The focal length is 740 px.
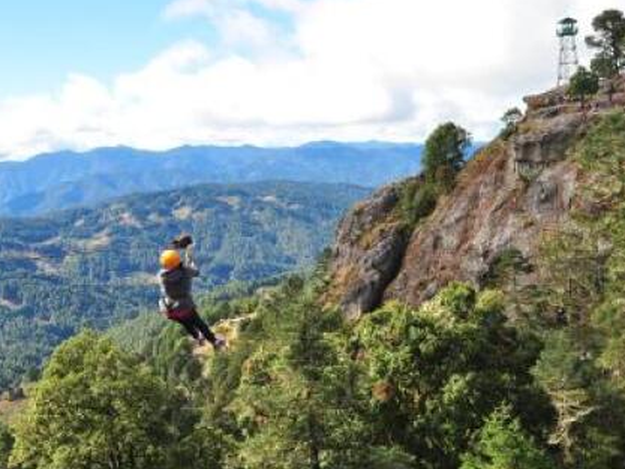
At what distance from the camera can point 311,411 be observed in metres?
29.2

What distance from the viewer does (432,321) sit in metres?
43.6

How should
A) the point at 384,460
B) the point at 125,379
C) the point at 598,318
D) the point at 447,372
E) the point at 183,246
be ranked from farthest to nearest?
the point at 598,318, the point at 447,372, the point at 125,379, the point at 384,460, the point at 183,246

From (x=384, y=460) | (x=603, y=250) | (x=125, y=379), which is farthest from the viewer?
(x=603, y=250)

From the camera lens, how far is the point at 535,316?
67.2 meters

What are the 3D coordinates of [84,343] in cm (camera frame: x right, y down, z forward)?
(-1162, 558, 3789)

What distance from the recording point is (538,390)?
4399 centimetres

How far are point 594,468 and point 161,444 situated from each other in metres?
24.1

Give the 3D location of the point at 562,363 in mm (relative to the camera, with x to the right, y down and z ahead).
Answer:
(14545, 7489, 42715)

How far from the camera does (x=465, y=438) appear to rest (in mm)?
41258

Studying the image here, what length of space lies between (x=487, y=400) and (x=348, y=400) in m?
14.0

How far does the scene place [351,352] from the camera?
49253 millimetres

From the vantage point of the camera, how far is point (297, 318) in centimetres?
3068

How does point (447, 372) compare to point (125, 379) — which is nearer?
point (125, 379)

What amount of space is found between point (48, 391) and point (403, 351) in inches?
746

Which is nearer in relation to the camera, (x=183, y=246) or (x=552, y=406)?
(x=183, y=246)

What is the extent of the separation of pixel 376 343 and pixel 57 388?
1828cm

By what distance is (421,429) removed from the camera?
4185 centimetres

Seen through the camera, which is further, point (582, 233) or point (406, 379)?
point (582, 233)

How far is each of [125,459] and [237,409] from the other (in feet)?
19.9

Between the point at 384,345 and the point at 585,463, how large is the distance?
42.8 ft

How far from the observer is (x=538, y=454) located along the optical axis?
118ft

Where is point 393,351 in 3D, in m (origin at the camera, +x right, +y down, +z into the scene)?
(4.72, 6.81, 42.95)
